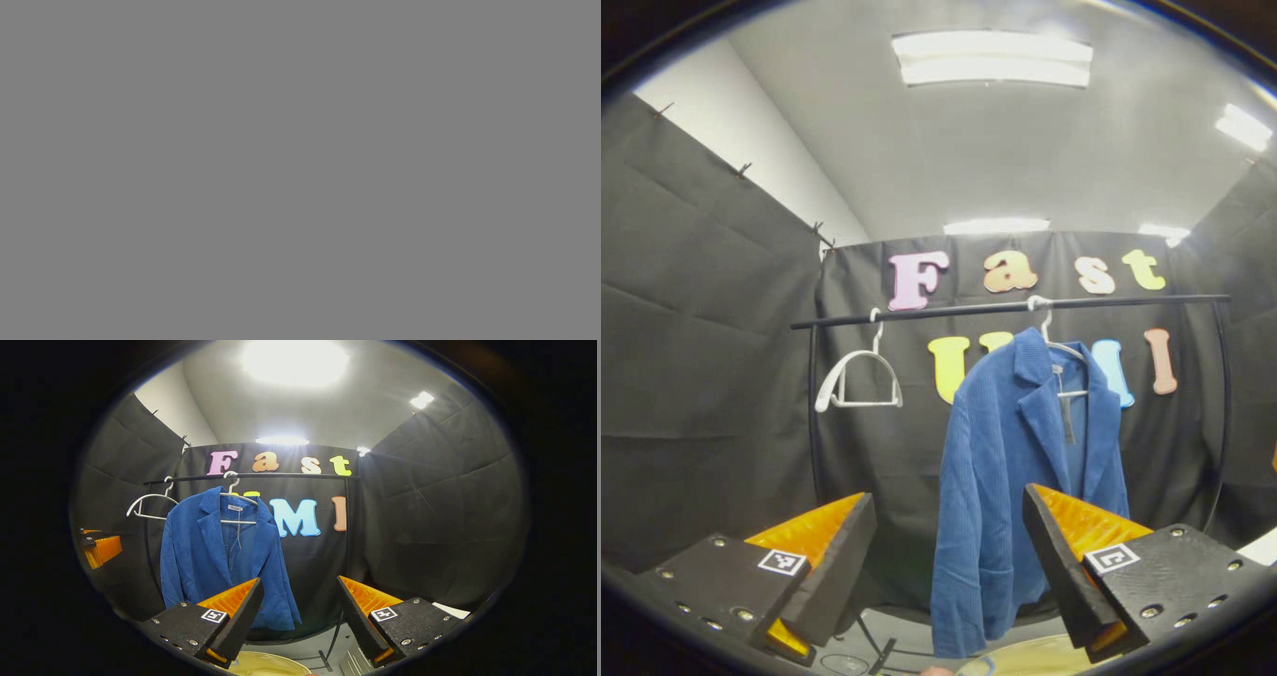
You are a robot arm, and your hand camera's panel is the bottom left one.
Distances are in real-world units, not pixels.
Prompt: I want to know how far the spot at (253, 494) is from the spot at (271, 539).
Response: Approx. 664 mm.

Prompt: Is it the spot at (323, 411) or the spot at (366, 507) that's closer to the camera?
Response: The spot at (366, 507).

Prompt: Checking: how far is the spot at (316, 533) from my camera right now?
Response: Approx. 1010 mm.

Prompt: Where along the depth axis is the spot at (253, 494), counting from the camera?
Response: Approx. 1066 mm.

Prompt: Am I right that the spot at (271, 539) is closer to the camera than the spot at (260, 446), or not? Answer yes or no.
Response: Yes.

